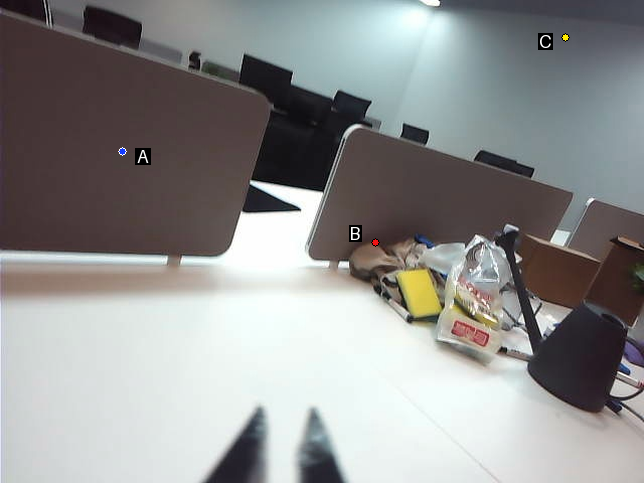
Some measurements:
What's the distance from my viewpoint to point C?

143.1 inches.

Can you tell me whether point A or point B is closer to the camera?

Point A.

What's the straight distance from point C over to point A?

155.4 inches.

